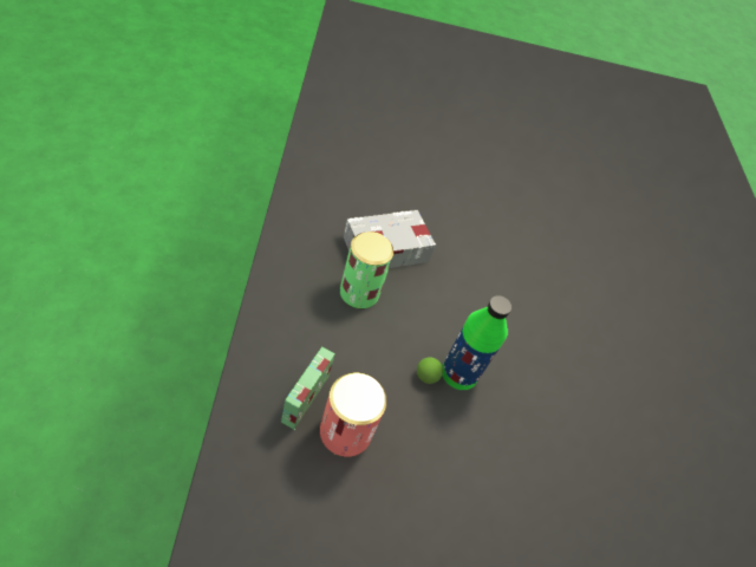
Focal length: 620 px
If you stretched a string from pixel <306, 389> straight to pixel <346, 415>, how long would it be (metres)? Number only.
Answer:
0.084
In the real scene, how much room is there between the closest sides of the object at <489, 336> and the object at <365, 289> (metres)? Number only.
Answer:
0.147
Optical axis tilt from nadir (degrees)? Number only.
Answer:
39
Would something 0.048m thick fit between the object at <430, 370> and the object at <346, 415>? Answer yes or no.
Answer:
Yes
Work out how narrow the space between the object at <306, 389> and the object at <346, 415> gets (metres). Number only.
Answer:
0.027
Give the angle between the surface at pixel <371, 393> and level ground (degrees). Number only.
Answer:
0
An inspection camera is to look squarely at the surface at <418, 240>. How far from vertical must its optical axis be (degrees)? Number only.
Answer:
1
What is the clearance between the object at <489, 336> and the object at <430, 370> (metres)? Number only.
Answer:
0.007
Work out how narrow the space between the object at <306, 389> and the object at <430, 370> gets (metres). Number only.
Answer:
0.133
